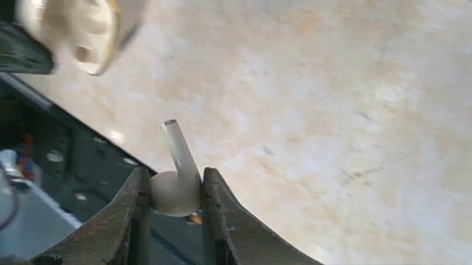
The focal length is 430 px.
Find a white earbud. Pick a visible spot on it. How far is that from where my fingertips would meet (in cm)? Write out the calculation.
Where the fingertips would meet: pixel (179, 176), depth ~ 14.9 cm
White earbud: pixel (174, 191), depth ~ 13.5 cm
Ahead = object depth - fingertip depth = 13.5 - 14.9 = -1.4 cm
Right of the fingertips ~ -0.1 cm
Down from the fingertips ~ 0.3 cm
Straight-line distance = sqrt(ahead**2 + right**2 + down**2) = sqrt((-1.4)**2 + (-0.1)**2 + 0.3**2) = 1.4 cm
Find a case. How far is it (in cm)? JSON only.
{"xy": [85, 24], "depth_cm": 17.8}
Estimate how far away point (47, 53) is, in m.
0.175
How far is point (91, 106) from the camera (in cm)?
44.8
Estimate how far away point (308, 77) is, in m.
0.300
